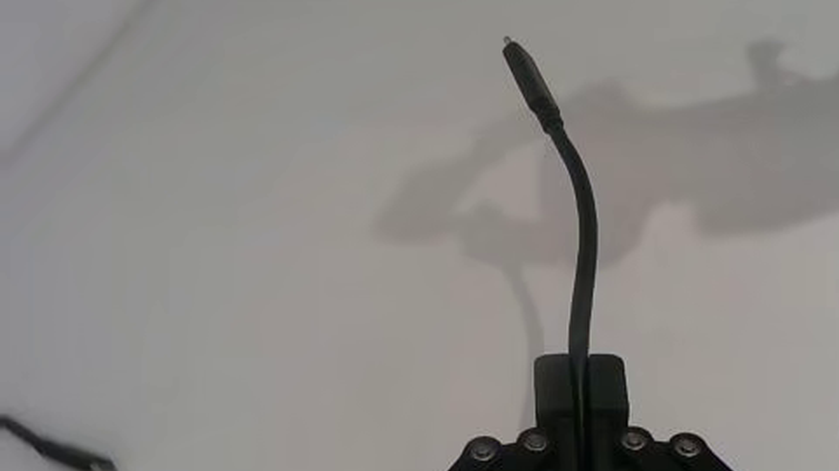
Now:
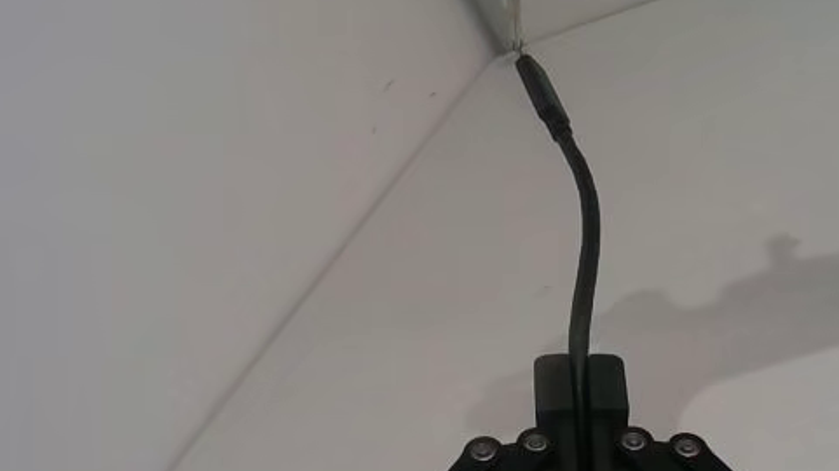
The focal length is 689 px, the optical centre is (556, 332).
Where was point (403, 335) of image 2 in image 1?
[240, 133]
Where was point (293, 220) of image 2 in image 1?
out of view
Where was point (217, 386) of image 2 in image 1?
out of view
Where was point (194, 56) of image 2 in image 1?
out of view
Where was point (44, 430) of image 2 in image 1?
out of view
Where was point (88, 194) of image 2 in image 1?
out of view
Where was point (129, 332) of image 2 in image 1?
out of view
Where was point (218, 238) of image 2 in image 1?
out of view
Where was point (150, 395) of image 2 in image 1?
out of view
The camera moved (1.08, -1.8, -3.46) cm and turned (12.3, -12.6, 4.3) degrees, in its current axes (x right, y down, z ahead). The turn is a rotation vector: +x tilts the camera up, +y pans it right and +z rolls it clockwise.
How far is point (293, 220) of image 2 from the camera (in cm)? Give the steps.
Same point in image 1: out of view, so can't triangulate
Depth ≈ 64.6 cm
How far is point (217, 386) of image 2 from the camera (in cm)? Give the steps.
Same point in image 1: out of view, so can't triangulate
Depth ≈ 56.2 cm
